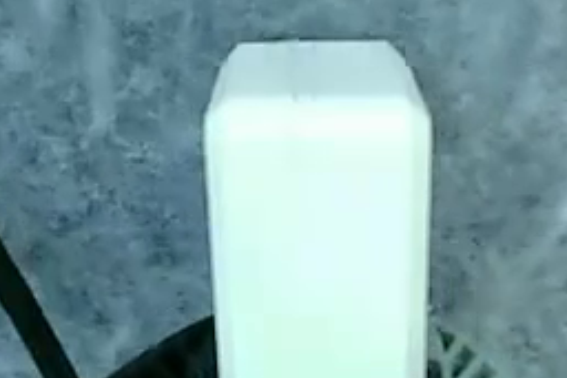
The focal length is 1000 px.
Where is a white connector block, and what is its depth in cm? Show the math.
Location: (315, 124)
Opposite edges: (215, 294), (426, 294)
Size in the image = 426 - 215 = 211 px
Real size ≈ 2.2 cm
Depth = focal length × real size / size in the image = 1000 × 2.2 / 211 = 10.4 cm
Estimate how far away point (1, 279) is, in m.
0.134
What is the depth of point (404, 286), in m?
0.103
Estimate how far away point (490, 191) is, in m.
0.127
